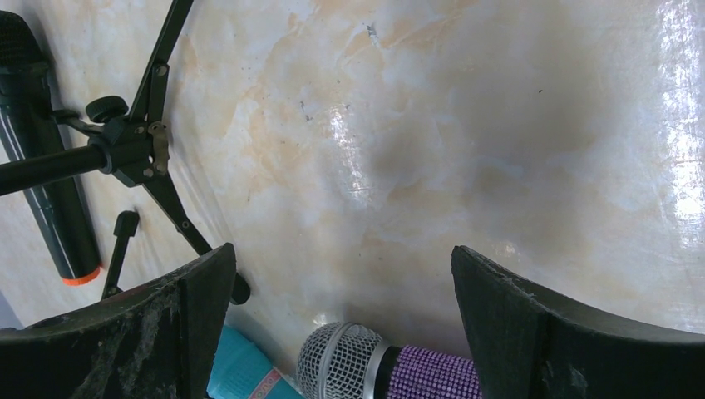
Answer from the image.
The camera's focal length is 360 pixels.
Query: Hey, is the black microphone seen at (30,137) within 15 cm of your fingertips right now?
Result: No
